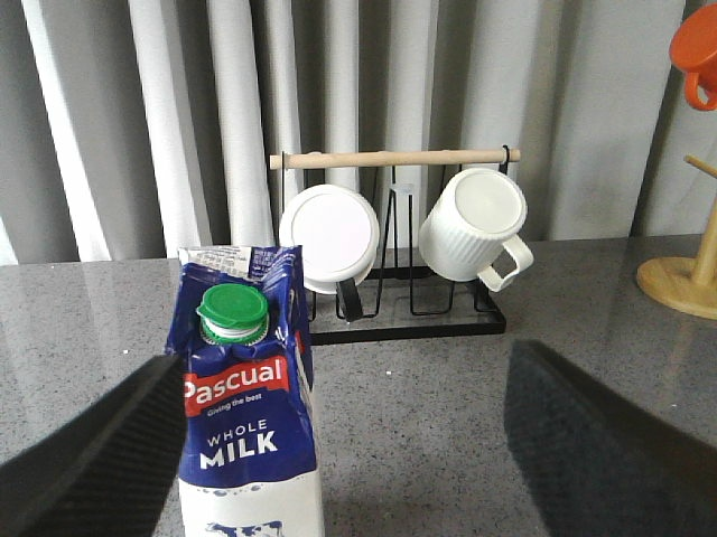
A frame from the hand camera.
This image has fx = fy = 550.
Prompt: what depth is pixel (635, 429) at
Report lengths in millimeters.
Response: It's roughly 79 mm from the lens.

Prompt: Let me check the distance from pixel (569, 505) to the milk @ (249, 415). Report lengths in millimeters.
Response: 193 mm

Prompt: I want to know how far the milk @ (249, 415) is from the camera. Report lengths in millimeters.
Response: I'd say 259 mm.

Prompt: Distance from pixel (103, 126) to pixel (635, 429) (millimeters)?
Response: The distance is about 678 mm.

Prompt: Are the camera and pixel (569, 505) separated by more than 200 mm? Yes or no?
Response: no

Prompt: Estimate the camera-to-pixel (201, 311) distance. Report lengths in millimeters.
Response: Roughly 244 mm from the viewpoint.

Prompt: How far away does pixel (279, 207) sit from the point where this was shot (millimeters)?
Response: Pixel (279, 207) sits about 703 mm away.

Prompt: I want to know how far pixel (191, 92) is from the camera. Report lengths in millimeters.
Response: About 646 mm.

